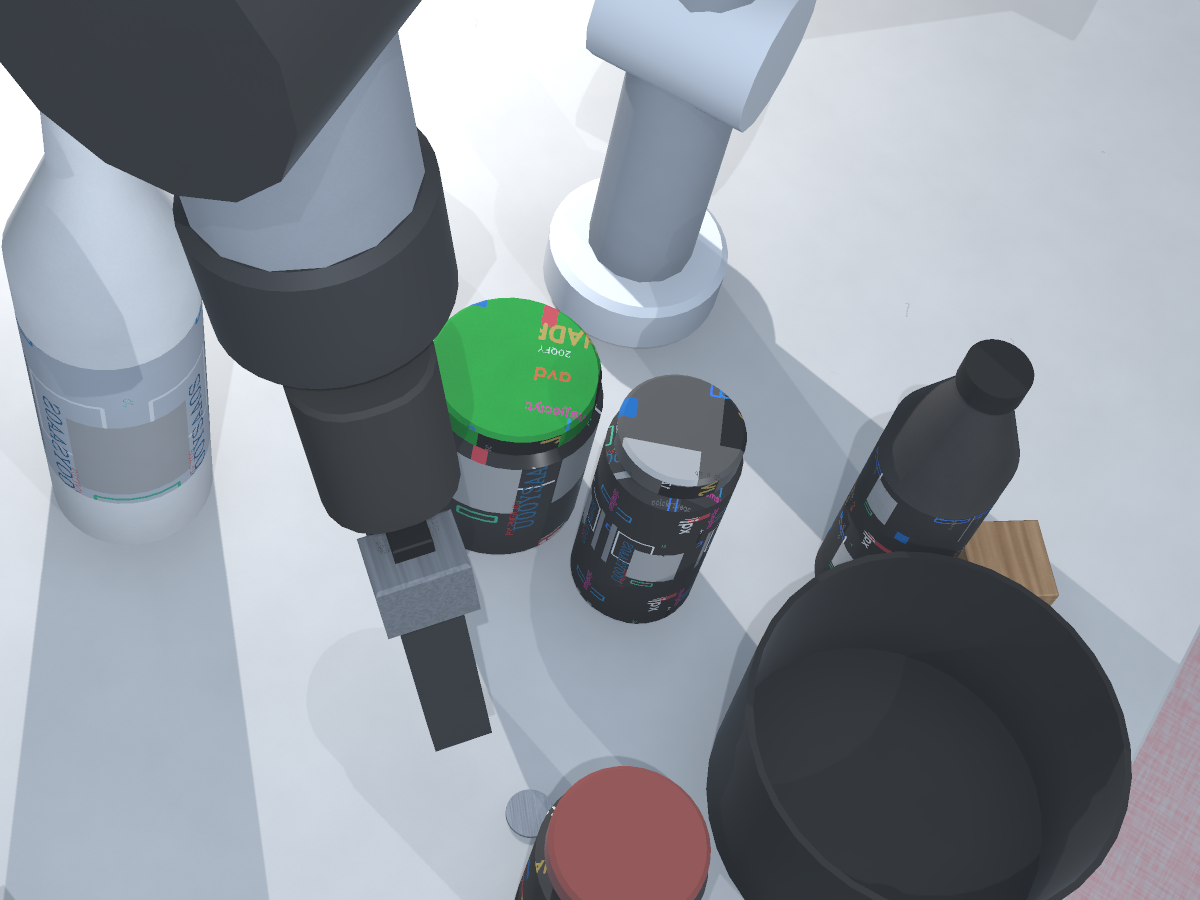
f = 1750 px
How far apart are the jar at (657, 497) and the coin at (527, 812) in real space, point to point? Answer in centimeters. Use a full sentence.

The real-world distance between the jar at (657, 497) and the coin at (527, 812) is approximately 16.1 cm.

Find the depth of the jar at (657, 497). Answer in centimeters. Use a full sentence.

Judging by eye, the jar at (657, 497) is 75.8 cm from the camera.

How far into the scene is the point at (814, 649), counting from the camera? Answer in centimeters. Use a full sentence.

In camera coordinates, the point at (814, 649) has a depth of 85.7 cm.

